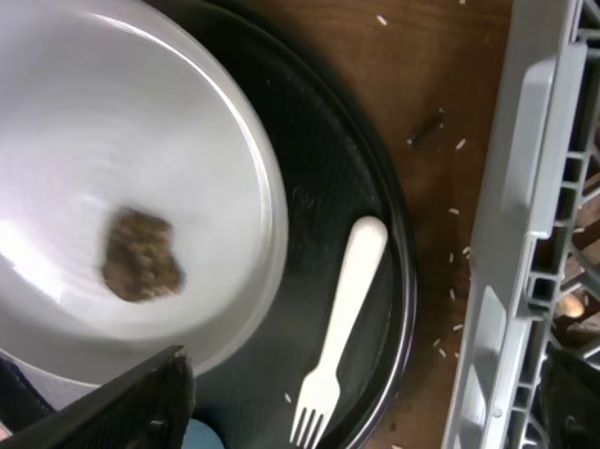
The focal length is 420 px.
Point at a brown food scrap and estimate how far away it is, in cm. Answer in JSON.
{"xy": [143, 276], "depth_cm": 26.8}
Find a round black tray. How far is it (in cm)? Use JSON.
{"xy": [332, 154], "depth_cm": 25.2}
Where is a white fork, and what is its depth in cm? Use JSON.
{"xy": [369, 232], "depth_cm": 25.0}
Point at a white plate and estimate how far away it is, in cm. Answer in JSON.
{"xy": [105, 122], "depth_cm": 24.7}
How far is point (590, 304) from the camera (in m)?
0.241
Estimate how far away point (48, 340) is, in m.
0.272
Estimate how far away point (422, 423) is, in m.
0.277
